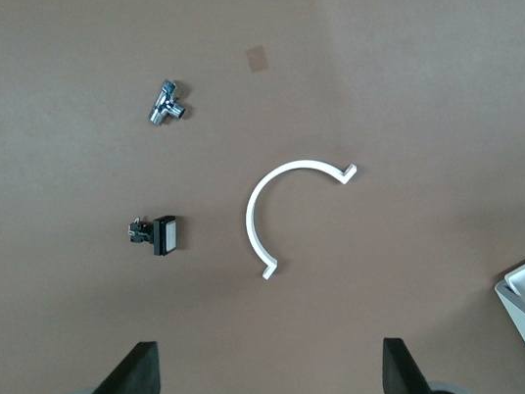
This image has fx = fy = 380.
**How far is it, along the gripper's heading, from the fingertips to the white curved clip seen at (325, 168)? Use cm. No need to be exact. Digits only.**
35

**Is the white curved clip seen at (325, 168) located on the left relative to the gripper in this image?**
No.

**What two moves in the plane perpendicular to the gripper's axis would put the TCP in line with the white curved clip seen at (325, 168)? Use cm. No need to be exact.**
5 right, 8 up

